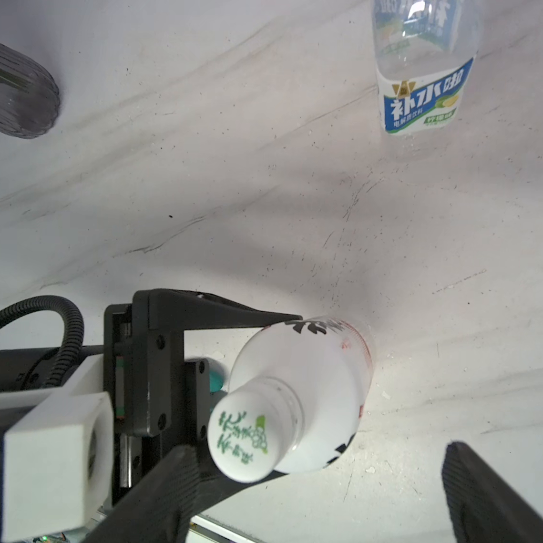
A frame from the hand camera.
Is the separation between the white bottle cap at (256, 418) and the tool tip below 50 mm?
Yep.

